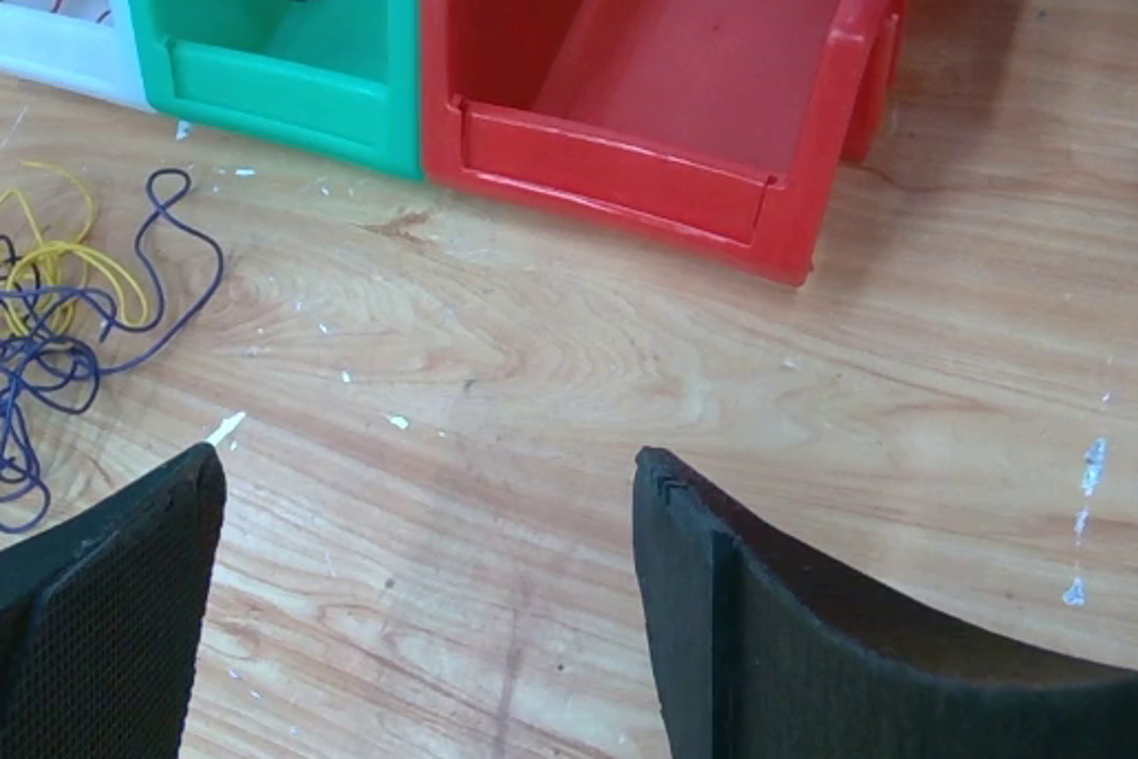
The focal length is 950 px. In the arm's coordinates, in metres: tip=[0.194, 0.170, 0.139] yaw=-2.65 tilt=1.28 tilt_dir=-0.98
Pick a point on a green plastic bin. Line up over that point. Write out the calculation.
Green plastic bin: at (285, 69)
Going straight down, the gripper lands at: (600, 592)
Gap right in the image ≈ -0.086 m
Gap up in the image ≈ 0.164 m
Image right, in the arm's axes = (cos(yaw), sin(yaw)) = (cos(-2.65), sin(-2.65)) = (-0.882, -0.472)
Image up, in the arm's axes = (-sin(yaw), cos(yaw)) = (0.472, -0.882)
Move = gap right × image right + gap up × image up = -0.086 × (-0.882, -0.472) + 0.164 × (0.472, -0.882) = (0.153, -0.104) m
Goal = tip + move = (0.194, 0.170) + (0.153, -0.104) = (0.347, 0.066) m
Length of the move = √(0.153² + (-0.104)²) = 0.185 m
Lined up to begin with (within 0.02 m)? 0.185 ≥ 0.02, so no
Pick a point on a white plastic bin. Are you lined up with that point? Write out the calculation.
White plastic bin: at (65, 47)
Going straight down, the gripper lands at: (600, 592)
Gap right in the image ≈ -0.189 m
Gap up in the image ≈ 0.207 m
Image right, in the arm's axes = (cos(yaw), sin(yaw)) = (cos(-2.65), sin(-2.65)) = (-0.882, -0.472)
Image up, in the arm's axes = (-sin(yaw), cos(yaw)) = (0.472, -0.882)
Move = gap right × image right + gap up × image up = -0.189 × (-0.882, -0.472) + 0.207 × (0.472, -0.882) = (0.264, -0.093) m
Goal = tip + move = (0.194, 0.170) + (0.264, -0.093) = (0.458, 0.077) m
Length of the move = √(0.264² + (-0.093)²) = 0.280 m
Lined up (within 0.02 m)? 0.280 ≥ 0.02, so no
